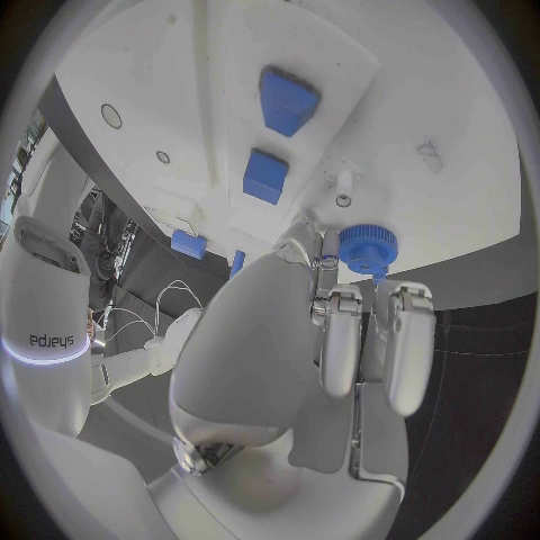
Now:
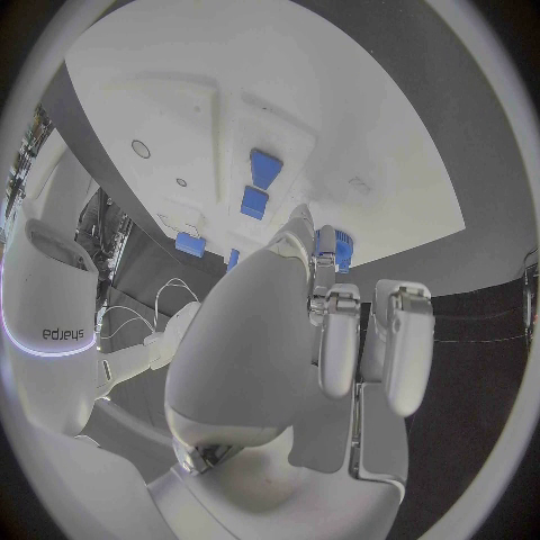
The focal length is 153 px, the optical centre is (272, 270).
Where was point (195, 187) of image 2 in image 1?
[180, 162]
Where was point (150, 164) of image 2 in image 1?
[124, 138]
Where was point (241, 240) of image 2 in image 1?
[247, 239]
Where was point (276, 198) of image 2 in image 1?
[301, 169]
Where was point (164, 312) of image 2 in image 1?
[169, 313]
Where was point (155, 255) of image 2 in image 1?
[161, 255]
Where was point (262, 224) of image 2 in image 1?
[277, 214]
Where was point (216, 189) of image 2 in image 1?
[209, 163]
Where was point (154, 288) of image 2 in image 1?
[158, 289]
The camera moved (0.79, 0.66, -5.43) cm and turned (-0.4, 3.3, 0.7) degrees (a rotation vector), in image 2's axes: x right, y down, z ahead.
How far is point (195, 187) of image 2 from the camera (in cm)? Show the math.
In image 1: (180, 162)
Lens distortion: too large to triangulate
Depth by eye ≈ 14.2 cm
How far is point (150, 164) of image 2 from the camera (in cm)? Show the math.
In image 1: (124, 138)
Lens distortion: too large to triangulate
Depth by eye ≈ 11.6 cm
